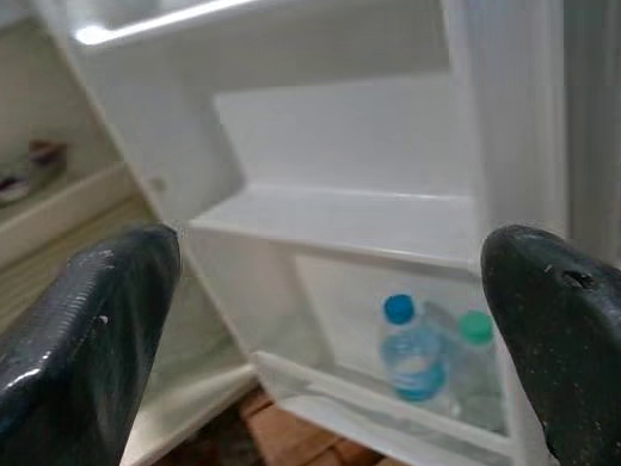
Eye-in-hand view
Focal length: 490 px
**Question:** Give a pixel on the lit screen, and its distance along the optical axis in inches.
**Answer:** I can't answer that: there isn't a lit screen in the photo.

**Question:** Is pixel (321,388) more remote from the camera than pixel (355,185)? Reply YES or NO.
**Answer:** YES

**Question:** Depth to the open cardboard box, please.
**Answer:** There isn't an open cardboard box in this view.

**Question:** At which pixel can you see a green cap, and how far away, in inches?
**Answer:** (475,327), 16.8 inches

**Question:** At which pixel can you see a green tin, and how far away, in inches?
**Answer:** I can't spot any green tin.

